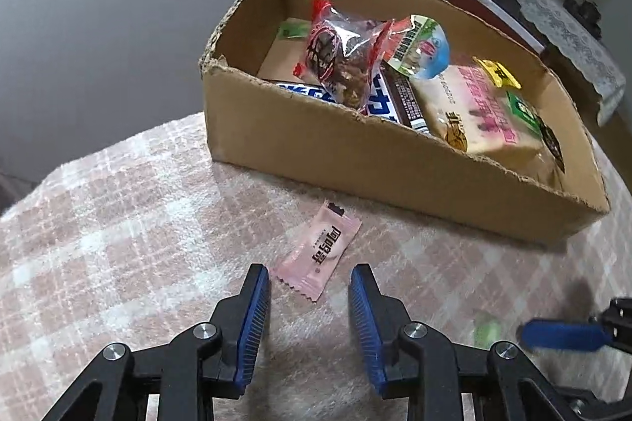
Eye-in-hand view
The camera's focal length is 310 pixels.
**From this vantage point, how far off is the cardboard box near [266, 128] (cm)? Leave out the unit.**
12.6

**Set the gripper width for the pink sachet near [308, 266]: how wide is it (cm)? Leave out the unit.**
2.2

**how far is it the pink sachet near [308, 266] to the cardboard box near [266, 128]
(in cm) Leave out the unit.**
6.6

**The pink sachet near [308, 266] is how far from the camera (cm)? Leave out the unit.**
14.2

